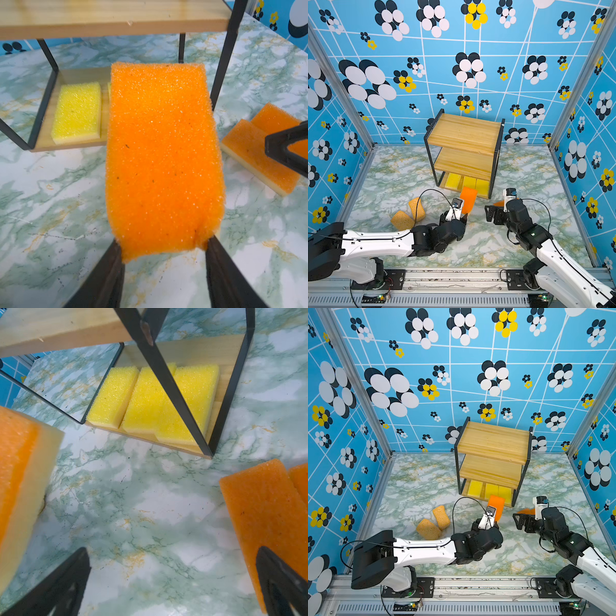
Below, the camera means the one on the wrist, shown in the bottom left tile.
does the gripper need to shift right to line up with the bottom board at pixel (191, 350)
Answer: Yes
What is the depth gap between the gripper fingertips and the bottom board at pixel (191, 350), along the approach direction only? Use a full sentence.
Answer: The remaining forward travel before the fingers are even with the bottom board at pixel (191, 350) is 29.2 centimetres.
